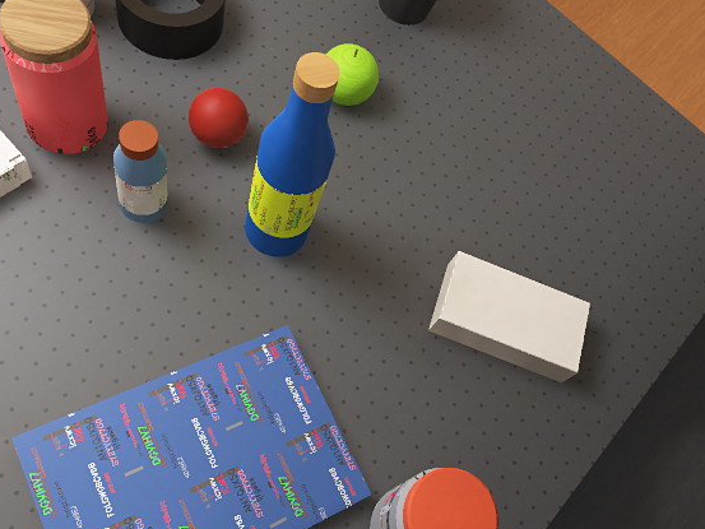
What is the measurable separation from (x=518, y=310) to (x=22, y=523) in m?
0.45

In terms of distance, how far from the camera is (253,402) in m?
0.62

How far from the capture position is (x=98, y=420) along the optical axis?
58.4cm

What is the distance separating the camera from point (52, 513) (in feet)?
1.80

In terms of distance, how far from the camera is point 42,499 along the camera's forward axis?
55.1 centimetres

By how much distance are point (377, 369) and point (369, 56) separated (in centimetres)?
31.6

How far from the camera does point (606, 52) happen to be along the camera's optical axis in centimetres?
90.8

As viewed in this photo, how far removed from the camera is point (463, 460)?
0.65 meters

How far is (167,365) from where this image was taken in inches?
24.79

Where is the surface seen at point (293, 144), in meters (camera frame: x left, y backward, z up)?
(0.044, -0.552, 0.089)

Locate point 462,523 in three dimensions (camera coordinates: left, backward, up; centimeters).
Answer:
(-7.7, -52.0, -18.3)

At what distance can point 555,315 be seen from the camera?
2.278 ft

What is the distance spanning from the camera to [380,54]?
829 mm

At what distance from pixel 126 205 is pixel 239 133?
0.13 metres

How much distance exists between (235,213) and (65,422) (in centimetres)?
24.2

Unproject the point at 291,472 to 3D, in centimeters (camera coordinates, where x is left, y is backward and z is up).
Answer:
(5.0, -59.9, -16.9)

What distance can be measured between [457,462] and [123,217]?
1.224ft
